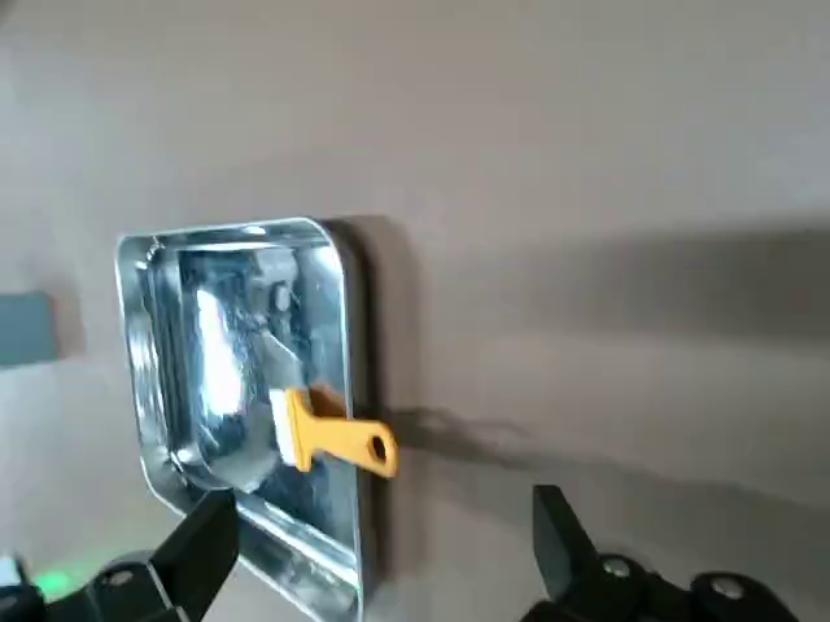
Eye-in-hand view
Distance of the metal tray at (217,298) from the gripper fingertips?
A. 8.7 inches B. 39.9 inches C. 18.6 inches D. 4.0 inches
A. 8.7 inches
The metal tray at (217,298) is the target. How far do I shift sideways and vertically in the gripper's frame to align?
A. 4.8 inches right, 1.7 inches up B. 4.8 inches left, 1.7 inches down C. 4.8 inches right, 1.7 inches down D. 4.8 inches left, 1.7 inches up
D. 4.8 inches left, 1.7 inches up
